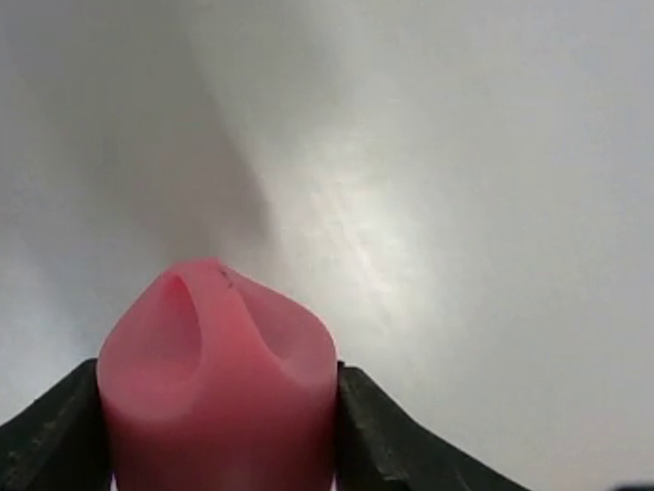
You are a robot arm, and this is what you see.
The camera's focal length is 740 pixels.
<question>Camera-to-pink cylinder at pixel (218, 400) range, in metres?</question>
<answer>~0.110 m.</answer>
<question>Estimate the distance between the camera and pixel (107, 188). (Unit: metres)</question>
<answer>~0.171 m.</answer>
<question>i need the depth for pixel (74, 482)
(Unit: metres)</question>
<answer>~0.104 m.</answer>
